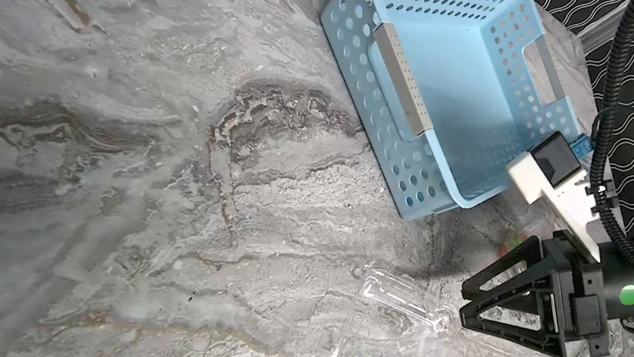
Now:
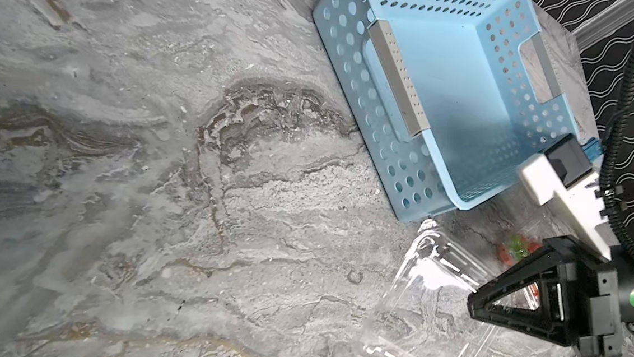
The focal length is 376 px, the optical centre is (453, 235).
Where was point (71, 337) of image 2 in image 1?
[88, 324]
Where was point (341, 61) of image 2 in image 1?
[348, 63]
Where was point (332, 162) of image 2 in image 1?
[338, 160]
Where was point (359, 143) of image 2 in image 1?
[365, 142]
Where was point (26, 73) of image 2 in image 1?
[49, 73]
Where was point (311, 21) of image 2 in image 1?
[319, 24]
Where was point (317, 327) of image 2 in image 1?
[322, 321]
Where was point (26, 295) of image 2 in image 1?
[47, 283]
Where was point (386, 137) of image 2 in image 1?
[391, 136]
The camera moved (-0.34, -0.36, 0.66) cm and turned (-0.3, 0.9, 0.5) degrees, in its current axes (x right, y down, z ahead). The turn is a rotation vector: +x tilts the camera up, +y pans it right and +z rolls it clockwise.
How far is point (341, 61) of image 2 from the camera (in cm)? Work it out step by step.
Same point in image 1: (348, 63)
Lens distortion: small, but non-square pixels can throw off triangulation
Depth: about 32.1 cm
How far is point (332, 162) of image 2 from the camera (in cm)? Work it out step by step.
Same point in image 1: (338, 160)
Lens distortion: small
Without the rotation = (338, 160) rotated by (0.3, -0.9, -0.5) degrees = (331, 159)
Shift in y = 159 - 162 = -3 px, too small to triangulate
Depth: about 31.5 cm
